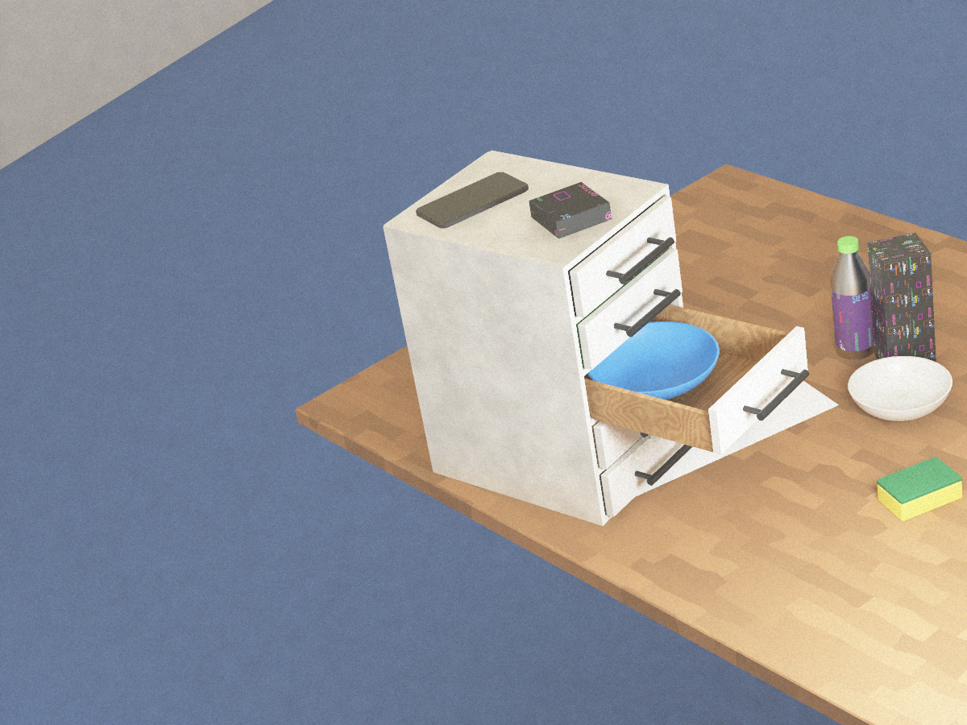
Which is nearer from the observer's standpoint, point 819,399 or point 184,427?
point 819,399

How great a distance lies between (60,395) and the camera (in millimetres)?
5087

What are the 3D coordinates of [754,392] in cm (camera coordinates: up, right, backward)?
(-4.0, 35.4, -264.8)

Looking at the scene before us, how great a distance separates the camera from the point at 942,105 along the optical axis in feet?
18.75

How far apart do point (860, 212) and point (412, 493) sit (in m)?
1.40

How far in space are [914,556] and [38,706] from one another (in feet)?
6.74

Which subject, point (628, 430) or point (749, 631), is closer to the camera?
point (749, 631)

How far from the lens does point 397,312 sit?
518.4cm

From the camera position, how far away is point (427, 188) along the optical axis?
18.951 ft

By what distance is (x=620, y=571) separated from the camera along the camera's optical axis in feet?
8.92

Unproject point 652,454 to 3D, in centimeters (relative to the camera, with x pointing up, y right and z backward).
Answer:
(-13.0, 23.8, -285.4)

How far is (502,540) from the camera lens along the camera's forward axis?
14.010ft

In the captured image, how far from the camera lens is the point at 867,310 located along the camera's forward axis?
303.9cm

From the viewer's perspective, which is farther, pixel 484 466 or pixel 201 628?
pixel 201 628

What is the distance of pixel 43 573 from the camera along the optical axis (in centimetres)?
443.0

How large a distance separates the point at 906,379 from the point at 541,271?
0.67 m

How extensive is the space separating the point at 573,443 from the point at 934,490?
1.600 ft
